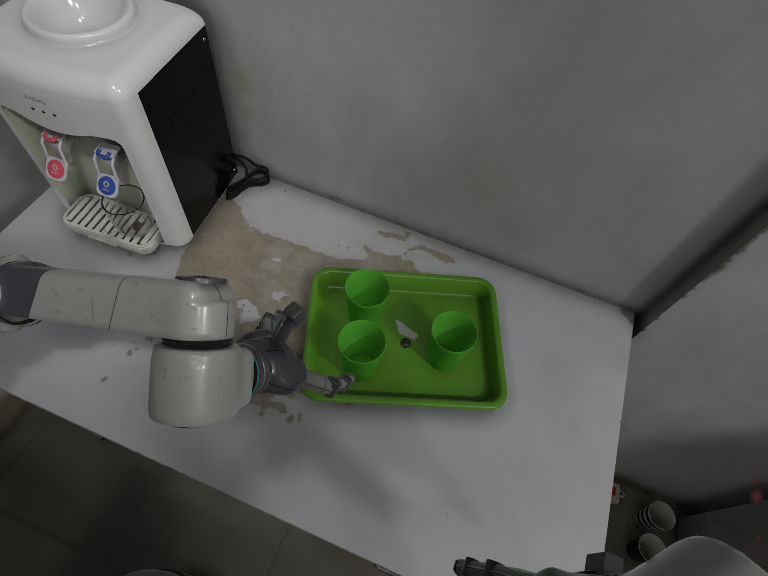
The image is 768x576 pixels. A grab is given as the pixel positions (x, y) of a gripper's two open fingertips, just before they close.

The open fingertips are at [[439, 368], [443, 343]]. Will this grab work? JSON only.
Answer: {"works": true}

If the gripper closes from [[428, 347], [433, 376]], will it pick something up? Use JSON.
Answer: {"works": false, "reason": "finger_hits_object"}

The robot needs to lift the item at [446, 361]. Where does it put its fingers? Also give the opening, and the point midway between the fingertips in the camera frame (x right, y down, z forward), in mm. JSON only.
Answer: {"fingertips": [[421, 340], [468, 366]], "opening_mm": 88, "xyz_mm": [100, 108, 802]}

